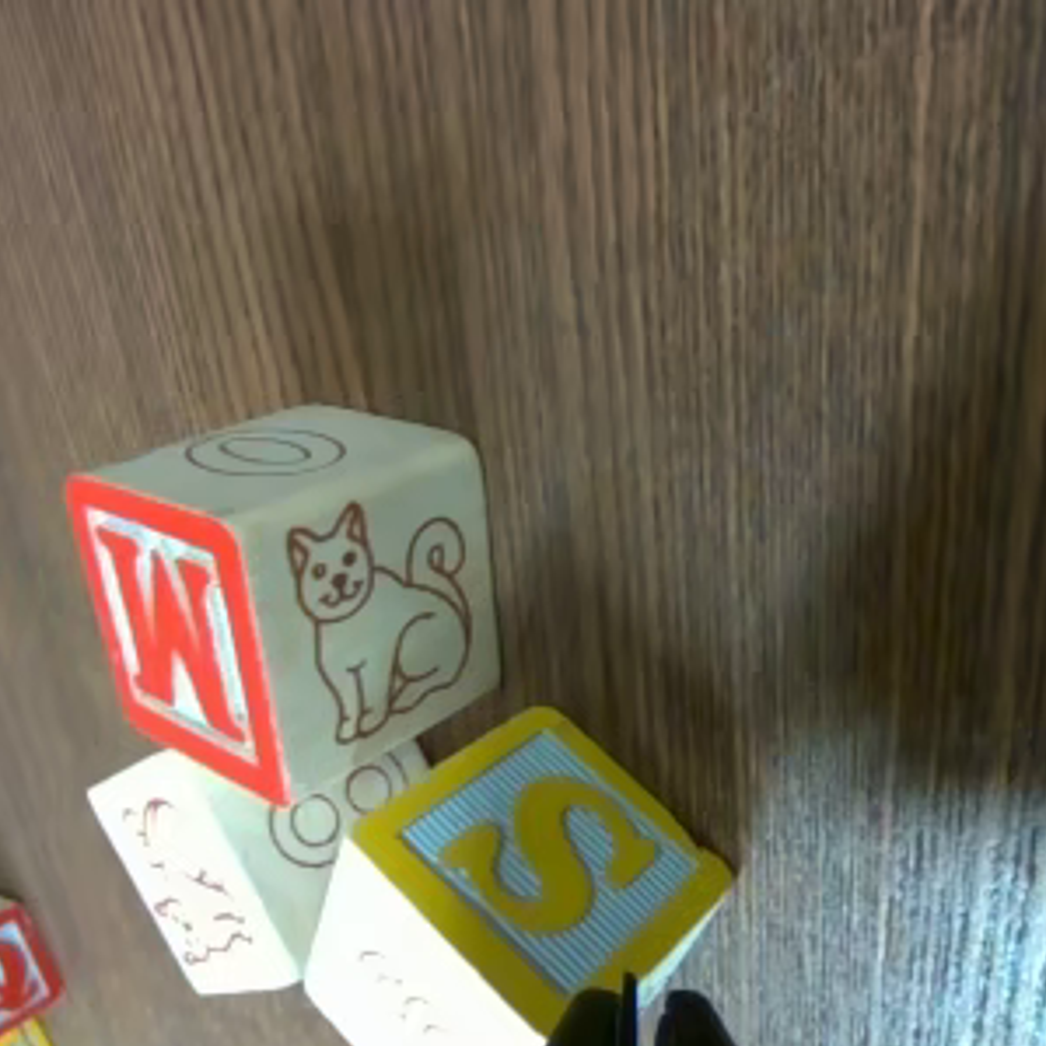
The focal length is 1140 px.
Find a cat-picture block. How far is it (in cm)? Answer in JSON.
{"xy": [285, 540], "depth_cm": 10.1}
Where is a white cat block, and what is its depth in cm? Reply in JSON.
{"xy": [222, 851], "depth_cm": 12.5}
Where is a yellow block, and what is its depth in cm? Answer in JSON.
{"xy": [540, 858], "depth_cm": 11.2}
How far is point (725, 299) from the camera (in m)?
0.094
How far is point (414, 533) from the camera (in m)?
0.113
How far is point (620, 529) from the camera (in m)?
0.111
